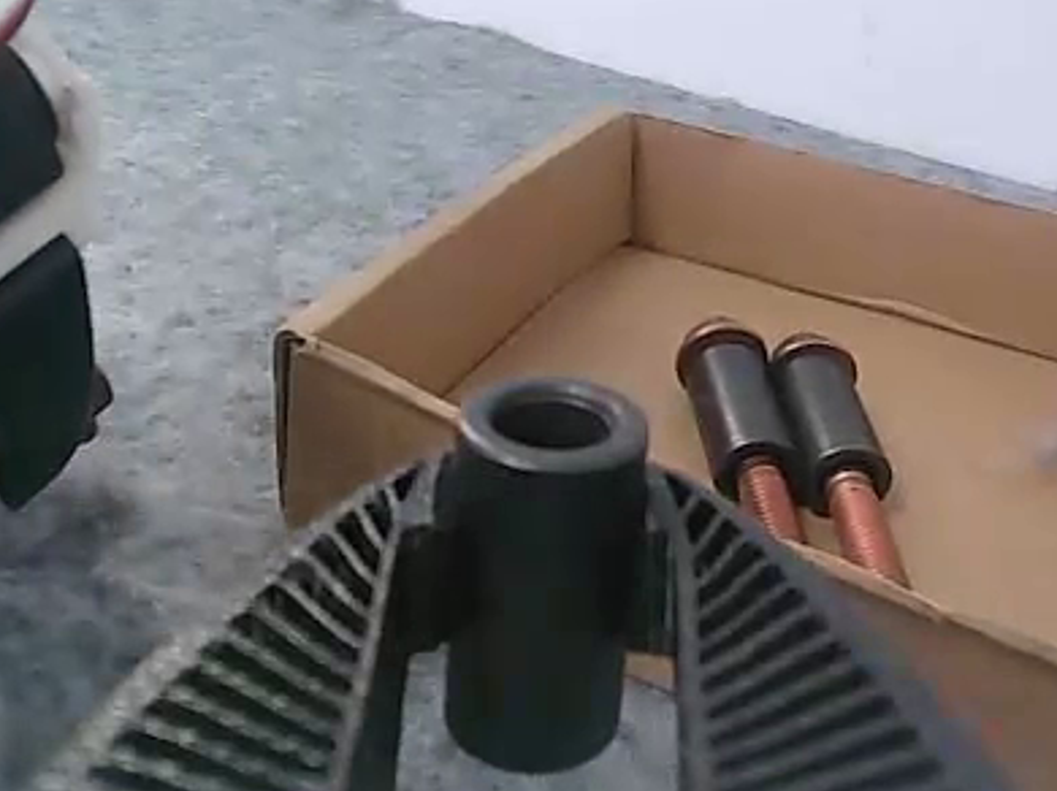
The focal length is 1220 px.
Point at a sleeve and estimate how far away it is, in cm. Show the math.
Pixel: (543, 567)
Edges: (550, 377), (550, 770)
Size in pixels = 770 - 377 = 393 px
Physical size ~ 3.9 cm
Distance from the camera = focal length * physical size / size in pixels = 1220 * 3.9 / 393 = 12.1 cm
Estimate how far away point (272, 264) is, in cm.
31.9
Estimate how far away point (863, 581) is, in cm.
17.7
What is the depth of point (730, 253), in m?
0.334
